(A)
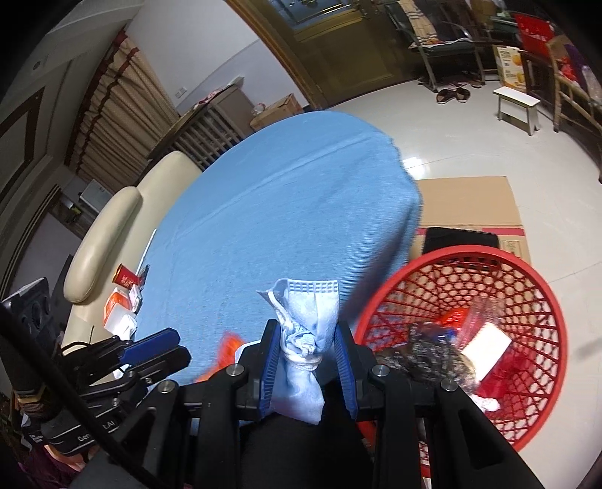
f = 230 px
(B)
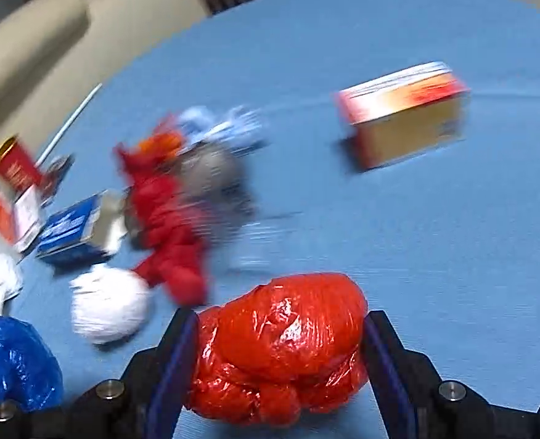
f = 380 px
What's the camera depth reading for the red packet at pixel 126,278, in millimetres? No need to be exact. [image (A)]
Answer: 563 mm
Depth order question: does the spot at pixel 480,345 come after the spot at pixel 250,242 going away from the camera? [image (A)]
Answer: no
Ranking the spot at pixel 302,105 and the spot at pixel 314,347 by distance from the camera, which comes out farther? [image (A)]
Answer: the spot at pixel 302,105
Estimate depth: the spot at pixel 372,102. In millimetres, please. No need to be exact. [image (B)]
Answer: 258 mm
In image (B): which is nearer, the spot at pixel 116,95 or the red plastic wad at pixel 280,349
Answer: the red plastic wad at pixel 280,349
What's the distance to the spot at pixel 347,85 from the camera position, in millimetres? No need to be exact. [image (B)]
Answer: 364 mm
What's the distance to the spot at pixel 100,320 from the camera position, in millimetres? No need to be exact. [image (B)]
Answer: 239 mm
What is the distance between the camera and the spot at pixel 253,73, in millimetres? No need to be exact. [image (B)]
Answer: 458 mm
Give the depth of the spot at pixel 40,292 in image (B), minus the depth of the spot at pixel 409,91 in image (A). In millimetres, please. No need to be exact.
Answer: -1255 mm
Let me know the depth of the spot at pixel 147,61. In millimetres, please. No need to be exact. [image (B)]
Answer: 683 mm
